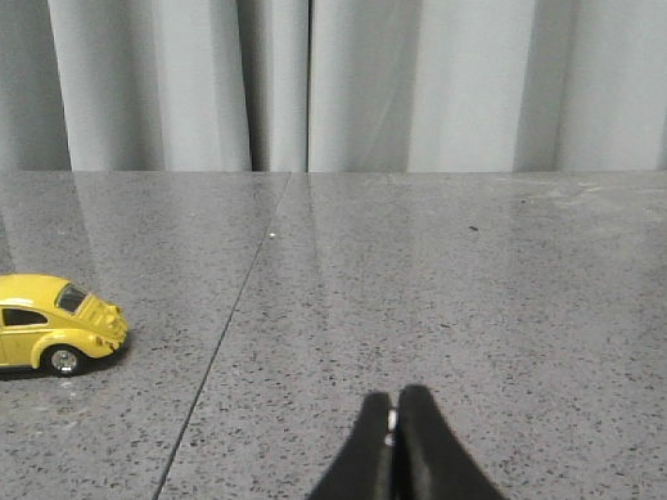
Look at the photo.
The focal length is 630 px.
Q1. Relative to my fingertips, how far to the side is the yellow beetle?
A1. Left: 17.0cm.

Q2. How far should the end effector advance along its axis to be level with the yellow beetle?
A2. 17.5cm.

